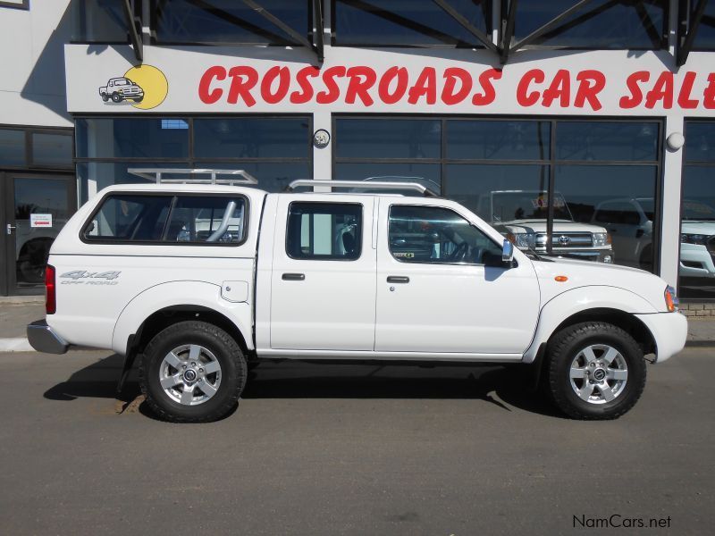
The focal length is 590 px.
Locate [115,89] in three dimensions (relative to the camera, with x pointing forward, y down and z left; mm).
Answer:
(9625, -2921, 3960)

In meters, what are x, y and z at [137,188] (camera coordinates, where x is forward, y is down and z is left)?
(5.00, -0.68, 1.88)

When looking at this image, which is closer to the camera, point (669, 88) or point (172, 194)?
point (172, 194)

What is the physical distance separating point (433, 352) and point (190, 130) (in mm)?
6707

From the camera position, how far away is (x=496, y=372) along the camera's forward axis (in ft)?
21.6

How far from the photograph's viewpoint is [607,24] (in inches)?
391

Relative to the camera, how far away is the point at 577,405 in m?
4.88

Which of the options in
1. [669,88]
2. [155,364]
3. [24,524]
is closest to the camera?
[24,524]

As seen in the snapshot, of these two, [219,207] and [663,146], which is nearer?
[219,207]

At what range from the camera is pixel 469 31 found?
9.55 meters

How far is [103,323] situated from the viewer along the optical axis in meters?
4.82

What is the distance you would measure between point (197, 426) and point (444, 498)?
2.23 metres

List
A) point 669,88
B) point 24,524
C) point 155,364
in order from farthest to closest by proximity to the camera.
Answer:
point 669,88, point 155,364, point 24,524

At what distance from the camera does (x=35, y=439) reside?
4500 millimetres

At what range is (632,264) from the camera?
1016cm

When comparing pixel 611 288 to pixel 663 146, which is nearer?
pixel 611 288

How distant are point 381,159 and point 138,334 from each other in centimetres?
598

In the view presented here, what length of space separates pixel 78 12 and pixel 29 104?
1833 mm

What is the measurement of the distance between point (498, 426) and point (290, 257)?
2194 millimetres

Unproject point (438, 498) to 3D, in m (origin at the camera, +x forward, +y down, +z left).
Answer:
(3.53, 1.39, -0.49)

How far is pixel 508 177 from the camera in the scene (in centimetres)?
1011

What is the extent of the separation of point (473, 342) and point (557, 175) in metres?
6.16

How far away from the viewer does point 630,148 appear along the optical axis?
32.7 feet
